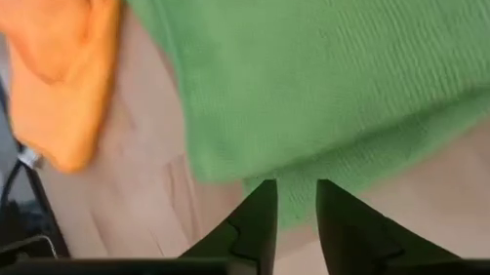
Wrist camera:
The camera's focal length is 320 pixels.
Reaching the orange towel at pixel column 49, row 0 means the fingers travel 15.5 centimeters left, 6.8 centimeters up and 12.7 centimeters forward.
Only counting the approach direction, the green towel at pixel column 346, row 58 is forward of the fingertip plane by 4.5 centimeters.
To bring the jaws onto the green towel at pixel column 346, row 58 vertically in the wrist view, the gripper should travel 4.0 centimeters up.
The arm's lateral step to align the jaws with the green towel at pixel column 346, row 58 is 2.3 centimeters right.
